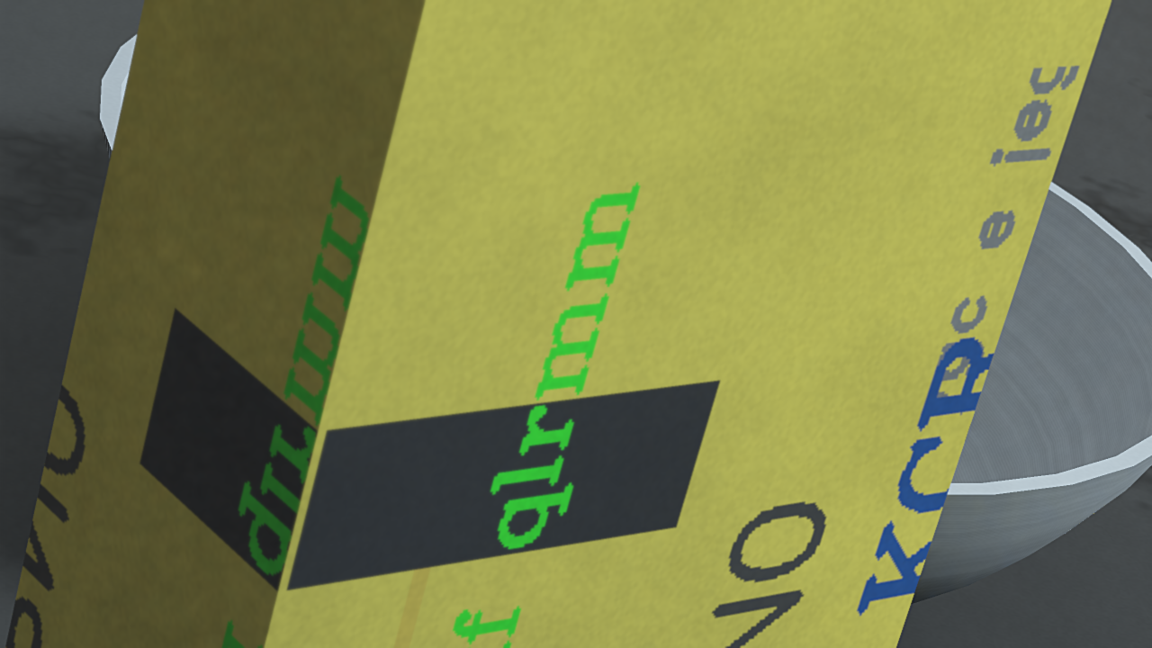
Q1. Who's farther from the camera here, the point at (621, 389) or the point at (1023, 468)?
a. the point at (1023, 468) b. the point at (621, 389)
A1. a

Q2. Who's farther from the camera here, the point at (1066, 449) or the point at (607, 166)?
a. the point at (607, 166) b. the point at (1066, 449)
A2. b

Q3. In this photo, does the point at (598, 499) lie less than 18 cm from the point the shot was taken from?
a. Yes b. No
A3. b

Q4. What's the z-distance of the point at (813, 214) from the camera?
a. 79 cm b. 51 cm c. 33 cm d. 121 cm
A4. c

